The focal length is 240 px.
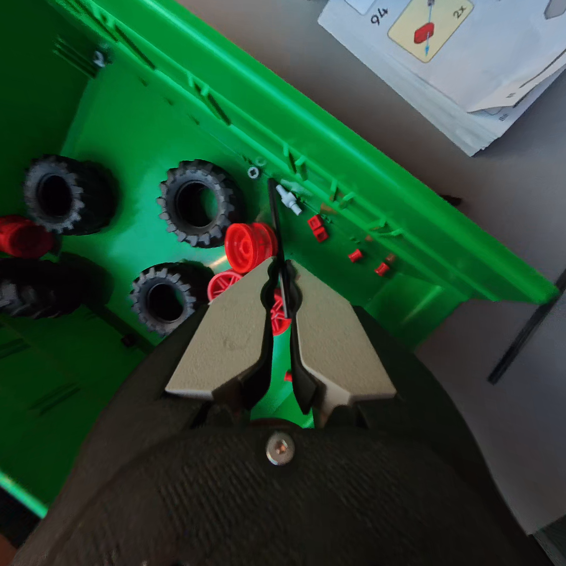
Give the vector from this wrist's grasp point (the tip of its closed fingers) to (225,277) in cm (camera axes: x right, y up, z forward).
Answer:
(-4.0, -1.1, 1.4)

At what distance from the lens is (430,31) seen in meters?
0.135

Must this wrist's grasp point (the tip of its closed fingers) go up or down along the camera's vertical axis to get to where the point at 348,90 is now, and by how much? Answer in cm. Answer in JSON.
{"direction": "up", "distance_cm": 10.8}

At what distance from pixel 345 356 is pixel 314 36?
193 mm

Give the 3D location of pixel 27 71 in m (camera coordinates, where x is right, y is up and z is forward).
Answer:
(-0.158, 0.131, 0.147)

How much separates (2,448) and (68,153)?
20.0 cm

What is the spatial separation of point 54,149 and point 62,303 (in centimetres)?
12.0

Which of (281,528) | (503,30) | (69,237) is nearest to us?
(281,528)

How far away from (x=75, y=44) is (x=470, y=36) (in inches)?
9.52

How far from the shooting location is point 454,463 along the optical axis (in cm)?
5.1

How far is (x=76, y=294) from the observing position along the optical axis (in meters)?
0.184

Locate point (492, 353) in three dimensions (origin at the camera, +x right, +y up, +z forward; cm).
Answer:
(14.7, -4.9, 16.6)

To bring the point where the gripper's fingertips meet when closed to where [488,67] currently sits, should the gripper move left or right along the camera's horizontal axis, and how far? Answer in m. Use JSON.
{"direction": "right", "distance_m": 0.113}

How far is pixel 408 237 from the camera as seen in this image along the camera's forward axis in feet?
0.292

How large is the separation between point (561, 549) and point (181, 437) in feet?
1.292

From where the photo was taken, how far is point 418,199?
0.066 metres

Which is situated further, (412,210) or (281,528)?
(412,210)

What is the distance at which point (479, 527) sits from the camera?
0.040 metres

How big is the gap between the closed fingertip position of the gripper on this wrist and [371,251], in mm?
60

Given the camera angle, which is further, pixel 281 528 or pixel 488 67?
pixel 488 67

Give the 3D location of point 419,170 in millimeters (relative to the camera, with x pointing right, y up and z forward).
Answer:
(88, 73, 154)

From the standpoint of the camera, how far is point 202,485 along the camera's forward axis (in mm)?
45

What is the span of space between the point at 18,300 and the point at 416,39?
29.4 cm

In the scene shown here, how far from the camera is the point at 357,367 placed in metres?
0.071

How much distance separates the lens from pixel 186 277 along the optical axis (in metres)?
0.164

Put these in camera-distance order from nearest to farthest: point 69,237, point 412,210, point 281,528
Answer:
point 281,528 → point 412,210 → point 69,237

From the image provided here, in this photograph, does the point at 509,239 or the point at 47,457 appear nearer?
the point at 47,457
